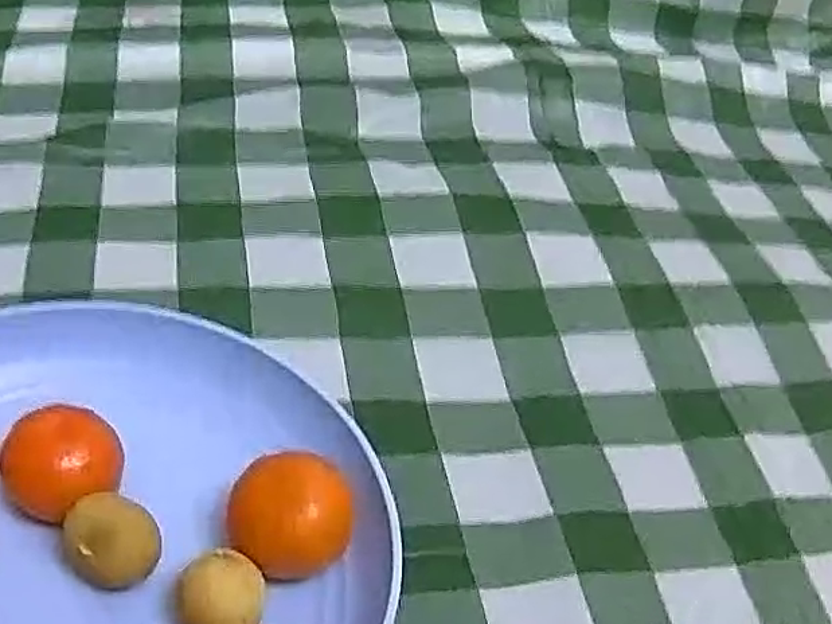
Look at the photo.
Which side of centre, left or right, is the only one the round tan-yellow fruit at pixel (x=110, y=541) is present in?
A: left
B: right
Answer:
A
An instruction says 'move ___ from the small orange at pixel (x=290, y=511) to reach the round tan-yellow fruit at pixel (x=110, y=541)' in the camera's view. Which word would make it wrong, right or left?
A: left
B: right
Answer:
B
